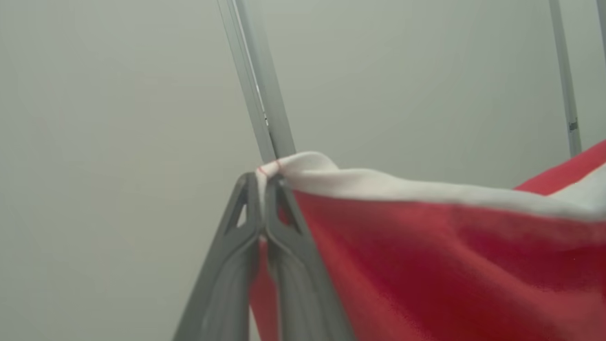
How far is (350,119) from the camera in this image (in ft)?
2.36

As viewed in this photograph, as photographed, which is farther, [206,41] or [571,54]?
[571,54]

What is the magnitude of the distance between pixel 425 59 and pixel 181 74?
1.805 ft

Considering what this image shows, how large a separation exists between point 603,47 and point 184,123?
1.05 meters

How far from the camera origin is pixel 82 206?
46.9 cm

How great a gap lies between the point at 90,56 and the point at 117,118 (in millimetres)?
98

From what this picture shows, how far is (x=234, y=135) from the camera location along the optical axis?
0.59m

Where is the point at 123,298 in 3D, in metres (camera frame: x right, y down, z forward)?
(-0.281, 0.202, 0.504)

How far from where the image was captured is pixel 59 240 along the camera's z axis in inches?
17.84

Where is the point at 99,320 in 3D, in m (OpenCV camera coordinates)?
(-0.310, 0.229, 0.485)

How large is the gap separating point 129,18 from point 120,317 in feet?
1.53

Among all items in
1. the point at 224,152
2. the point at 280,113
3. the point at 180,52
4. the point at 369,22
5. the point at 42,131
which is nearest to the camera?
the point at 42,131

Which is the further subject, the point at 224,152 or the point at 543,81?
the point at 543,81

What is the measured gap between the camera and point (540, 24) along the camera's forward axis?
3.175 feet

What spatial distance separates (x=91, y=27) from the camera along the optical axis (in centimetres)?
45.8

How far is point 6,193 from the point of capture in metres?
0.41

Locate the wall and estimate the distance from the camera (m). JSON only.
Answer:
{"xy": [34, 103], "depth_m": 0.426}

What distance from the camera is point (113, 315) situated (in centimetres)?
49.7
